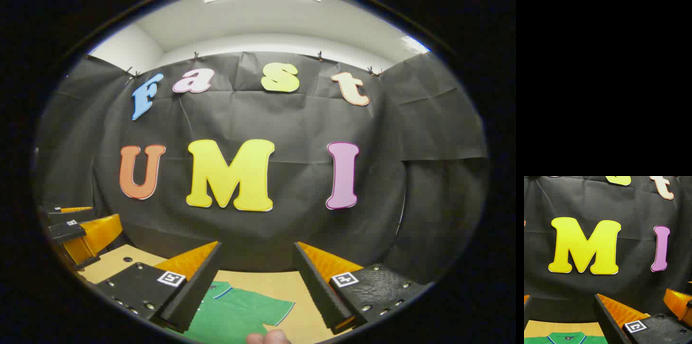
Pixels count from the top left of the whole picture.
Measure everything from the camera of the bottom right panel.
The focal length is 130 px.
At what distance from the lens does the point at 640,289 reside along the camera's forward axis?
68.1 cm

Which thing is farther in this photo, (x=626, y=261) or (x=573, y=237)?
(x=626, y=261)

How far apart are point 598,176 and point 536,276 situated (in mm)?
743

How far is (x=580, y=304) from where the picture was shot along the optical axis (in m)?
0.582

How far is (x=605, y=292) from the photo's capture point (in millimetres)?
615

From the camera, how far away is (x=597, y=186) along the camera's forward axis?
581 mm

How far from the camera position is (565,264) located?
1.772 ft

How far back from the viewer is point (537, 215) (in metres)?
0.480

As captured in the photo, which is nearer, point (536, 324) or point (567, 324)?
point (536, 324)

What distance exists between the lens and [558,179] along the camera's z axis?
49.5 cm

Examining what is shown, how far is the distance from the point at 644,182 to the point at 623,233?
496 millimetres

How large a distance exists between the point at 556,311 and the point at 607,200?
72.0 cm

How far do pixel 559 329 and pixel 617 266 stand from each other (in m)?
0.462

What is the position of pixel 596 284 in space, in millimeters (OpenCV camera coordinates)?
(-50, 137, 592)

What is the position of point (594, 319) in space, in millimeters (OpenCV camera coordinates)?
(-45, 387, 631)

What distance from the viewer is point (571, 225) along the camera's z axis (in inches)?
21.04
